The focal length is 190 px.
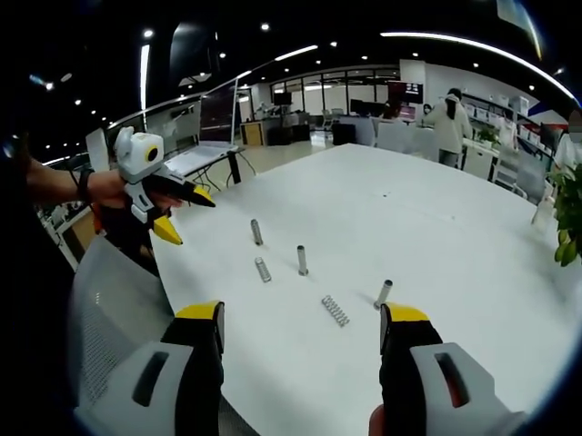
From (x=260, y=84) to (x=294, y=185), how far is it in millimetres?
6699

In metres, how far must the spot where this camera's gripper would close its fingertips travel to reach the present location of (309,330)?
0.140

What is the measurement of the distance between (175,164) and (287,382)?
728mm

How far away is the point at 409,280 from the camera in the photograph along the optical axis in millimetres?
280

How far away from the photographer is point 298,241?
397 millimetres

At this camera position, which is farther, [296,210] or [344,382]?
[296,210]

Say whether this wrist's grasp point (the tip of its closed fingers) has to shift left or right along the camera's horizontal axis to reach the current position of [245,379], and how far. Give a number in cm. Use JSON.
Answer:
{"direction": "left", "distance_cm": 7.1}

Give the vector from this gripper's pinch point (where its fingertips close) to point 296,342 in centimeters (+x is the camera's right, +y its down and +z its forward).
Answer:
(-0.6, 9.9, 9.5)

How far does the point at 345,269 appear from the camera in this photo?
32.3cm

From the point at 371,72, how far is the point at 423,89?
11.791 ft

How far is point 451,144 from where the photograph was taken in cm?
165.1

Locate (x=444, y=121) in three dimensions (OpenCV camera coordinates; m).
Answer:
(1.731, -1.200, 1.559)

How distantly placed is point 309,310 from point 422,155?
1.273 meters

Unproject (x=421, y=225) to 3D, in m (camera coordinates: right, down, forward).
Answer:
(0.295, 0.009, 0.396)

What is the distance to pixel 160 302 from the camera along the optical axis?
11.11 inches

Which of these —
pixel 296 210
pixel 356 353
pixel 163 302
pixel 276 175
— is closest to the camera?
pixel 356 353

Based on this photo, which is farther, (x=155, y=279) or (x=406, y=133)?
(x=406, y=133)

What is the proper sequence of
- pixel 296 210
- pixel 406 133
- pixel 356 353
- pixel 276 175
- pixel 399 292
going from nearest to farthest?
pixel 356 353 < pixel 399 292 < pixel 296 210 < pixel 276 175 < pixel 406 133

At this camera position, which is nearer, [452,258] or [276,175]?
[452,258]

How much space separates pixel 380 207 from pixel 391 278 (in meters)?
0.241

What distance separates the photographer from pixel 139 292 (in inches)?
9.67

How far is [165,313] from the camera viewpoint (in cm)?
26.7

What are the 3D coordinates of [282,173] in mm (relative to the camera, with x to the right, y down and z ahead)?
(-65, -198, 759)

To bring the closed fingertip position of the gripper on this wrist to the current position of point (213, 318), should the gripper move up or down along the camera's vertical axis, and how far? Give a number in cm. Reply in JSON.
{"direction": "up", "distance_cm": 1.9}

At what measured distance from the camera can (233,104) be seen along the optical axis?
50.6cm

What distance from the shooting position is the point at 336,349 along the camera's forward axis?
0.206 metres

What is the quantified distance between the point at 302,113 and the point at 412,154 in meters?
5.044
